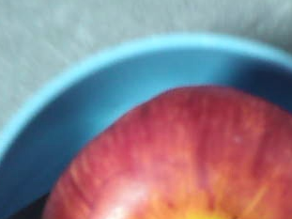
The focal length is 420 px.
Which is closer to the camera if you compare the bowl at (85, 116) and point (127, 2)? bowl at (85, 116)
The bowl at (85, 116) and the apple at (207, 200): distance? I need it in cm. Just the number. 7.2
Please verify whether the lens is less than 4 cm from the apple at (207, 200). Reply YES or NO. NO
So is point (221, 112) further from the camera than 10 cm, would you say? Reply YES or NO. NO
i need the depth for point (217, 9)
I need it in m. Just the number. 0.172
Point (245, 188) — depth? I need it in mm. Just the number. 71
